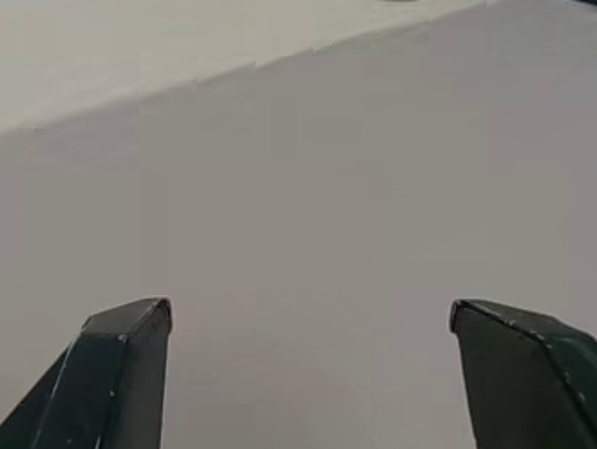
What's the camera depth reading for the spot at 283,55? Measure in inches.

18.3

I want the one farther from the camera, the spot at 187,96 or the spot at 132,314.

spot at 187,96

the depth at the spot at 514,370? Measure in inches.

3.3

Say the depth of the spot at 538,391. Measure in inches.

3.0

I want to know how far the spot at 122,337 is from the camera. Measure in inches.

3.0

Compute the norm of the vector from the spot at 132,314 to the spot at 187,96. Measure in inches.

12.7

